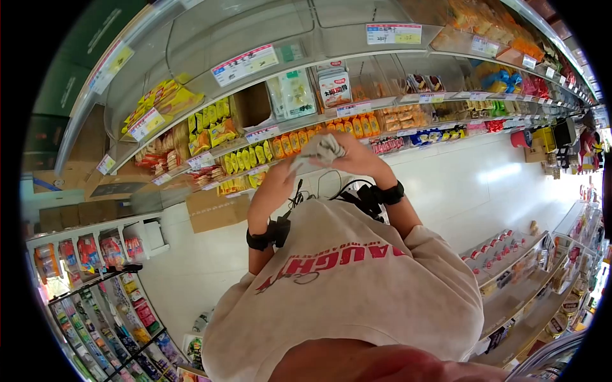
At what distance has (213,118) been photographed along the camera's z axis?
0.575 meters

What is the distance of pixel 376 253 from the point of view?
288 mm

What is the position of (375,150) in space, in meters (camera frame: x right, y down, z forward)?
(0.324, -0.262, 1.097)

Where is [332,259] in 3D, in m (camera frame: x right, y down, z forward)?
(0.020, 0.102, 0.299)

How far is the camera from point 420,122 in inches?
30.96

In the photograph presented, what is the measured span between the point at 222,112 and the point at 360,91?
2.040ft

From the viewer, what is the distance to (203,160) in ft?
1.844

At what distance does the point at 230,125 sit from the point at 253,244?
15.69 inches

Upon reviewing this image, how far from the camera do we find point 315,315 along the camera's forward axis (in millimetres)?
204

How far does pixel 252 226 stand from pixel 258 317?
191mm

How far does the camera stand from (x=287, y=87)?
0.486 meters

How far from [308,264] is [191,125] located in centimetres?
65.2

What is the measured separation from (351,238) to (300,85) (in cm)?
42.9

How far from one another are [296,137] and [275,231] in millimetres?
537

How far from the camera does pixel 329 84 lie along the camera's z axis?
0.483 metres

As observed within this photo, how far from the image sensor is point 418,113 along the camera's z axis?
30.85 inches

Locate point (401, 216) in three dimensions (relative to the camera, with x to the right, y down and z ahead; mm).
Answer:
(172, 43, 387)

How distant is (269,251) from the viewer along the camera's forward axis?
39.8cm
